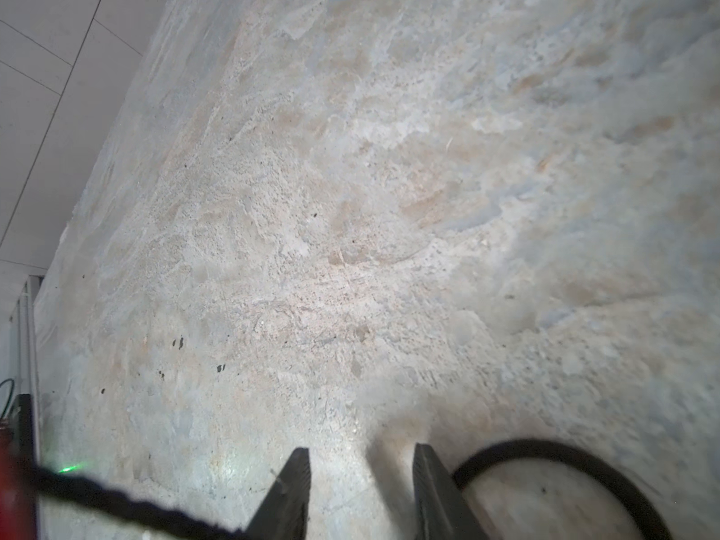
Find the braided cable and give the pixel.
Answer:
[131,505]

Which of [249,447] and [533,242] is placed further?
[249,447]

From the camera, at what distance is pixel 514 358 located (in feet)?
0.290

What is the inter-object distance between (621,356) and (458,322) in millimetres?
42

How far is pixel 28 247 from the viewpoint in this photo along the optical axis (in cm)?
44.5

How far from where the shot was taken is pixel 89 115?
0.425 meters

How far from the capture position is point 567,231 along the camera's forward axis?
90 mm

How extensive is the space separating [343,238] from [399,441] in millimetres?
80

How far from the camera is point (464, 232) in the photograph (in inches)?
4.20

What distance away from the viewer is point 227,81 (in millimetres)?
239

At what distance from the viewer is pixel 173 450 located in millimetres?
168

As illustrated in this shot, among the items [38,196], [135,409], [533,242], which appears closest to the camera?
[533,242]

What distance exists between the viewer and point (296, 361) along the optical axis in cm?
13.4

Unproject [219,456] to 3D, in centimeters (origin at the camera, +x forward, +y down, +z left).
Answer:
(14.7, 8.8, 7.0)

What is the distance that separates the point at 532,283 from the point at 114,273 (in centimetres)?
33.4

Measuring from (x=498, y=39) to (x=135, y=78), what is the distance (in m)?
0.435

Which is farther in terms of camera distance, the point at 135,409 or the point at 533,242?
the point at 135,409

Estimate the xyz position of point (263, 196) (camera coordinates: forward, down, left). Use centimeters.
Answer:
(17.9, -3.9, 5.6)
